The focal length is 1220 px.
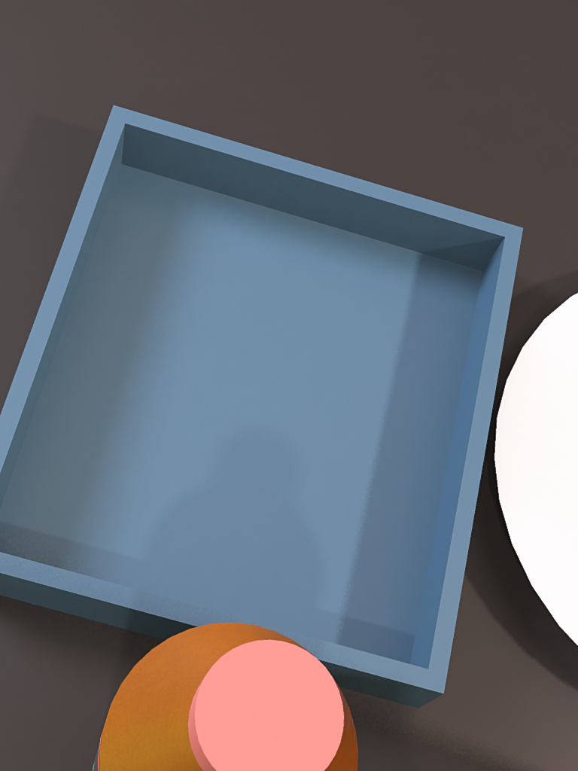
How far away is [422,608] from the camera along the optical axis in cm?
44.6

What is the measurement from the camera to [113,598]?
15.86 inches

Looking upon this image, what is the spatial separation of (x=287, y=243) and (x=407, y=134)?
83 mm

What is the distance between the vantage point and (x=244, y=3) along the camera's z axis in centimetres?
55.2

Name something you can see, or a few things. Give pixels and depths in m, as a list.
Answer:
- tray (257,406): 0.471 m

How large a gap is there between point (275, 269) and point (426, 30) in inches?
6.00

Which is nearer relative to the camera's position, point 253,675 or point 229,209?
point 253,675

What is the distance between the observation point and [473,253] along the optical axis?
50.3cm

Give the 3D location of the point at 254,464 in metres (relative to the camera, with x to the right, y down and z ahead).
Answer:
(-0.013, 0.030, 0.461)

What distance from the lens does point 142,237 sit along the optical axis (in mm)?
491

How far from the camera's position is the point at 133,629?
0.429 meters

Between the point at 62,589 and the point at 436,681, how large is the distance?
0.129 m

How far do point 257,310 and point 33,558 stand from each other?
132mm

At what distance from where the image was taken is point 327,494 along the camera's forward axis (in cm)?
46.1

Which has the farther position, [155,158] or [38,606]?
[155,158]

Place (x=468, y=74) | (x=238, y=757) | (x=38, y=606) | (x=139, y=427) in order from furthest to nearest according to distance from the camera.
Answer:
(x=468, y=74), (x=139, y=427), (x=38, y=606), (x=238, y=757)

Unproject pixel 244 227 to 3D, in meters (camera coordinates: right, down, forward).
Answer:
(-0.018, -0.065, 0.502)

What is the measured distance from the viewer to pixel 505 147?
1.791 ft
